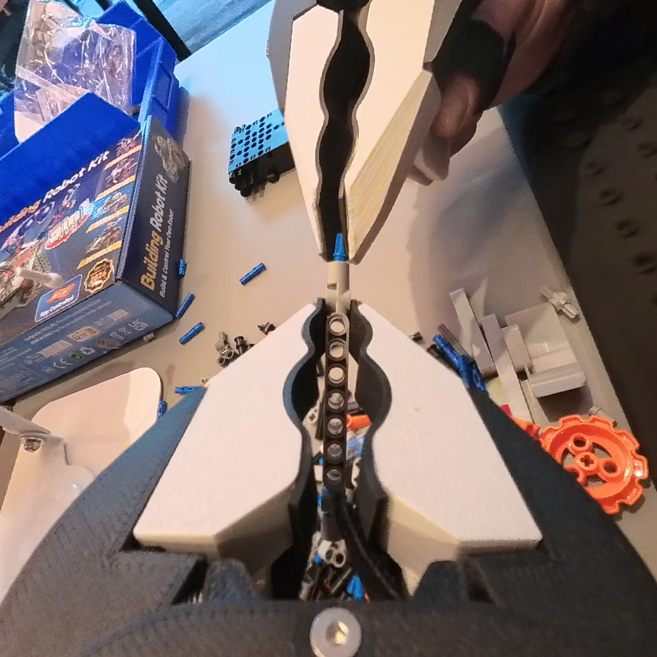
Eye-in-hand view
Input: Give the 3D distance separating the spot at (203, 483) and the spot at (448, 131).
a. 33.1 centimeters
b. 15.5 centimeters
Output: b
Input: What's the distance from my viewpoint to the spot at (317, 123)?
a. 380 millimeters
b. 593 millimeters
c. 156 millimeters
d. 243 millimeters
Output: c
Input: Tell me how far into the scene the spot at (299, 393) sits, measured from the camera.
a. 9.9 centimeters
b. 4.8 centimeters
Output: a
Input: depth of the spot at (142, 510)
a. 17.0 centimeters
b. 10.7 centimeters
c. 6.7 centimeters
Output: c
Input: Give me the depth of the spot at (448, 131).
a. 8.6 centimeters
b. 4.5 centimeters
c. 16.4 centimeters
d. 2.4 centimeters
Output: c
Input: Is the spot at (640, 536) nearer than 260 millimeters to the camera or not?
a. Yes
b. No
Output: a
